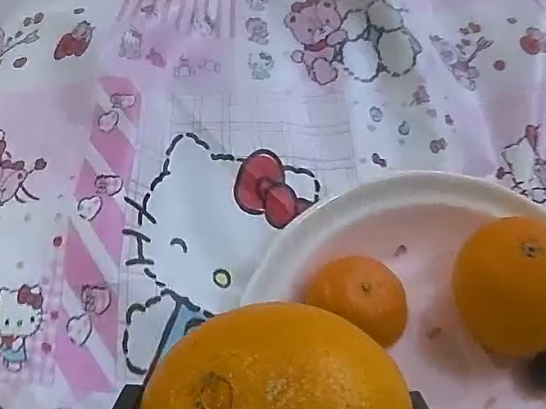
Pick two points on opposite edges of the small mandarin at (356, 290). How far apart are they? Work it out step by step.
Physical size ≈ 4.3 cm
Edge pixels: (316, 268), (407, 318)
Size in the image = √((407 - 316)² + (318 - 268)²) = 104 px
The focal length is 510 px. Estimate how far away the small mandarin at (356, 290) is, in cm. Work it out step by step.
Distance = focal length · physical size / size in the image = 510 · 4.3 / 104 = 21.1 cm
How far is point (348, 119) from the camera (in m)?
0.27
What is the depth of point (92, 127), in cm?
24.4
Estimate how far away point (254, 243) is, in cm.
24.0
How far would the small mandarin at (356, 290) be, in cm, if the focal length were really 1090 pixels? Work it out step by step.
Distance = focal length · physical size / size in the image = 1090 · 4.3 / 104 = 45.1 cm
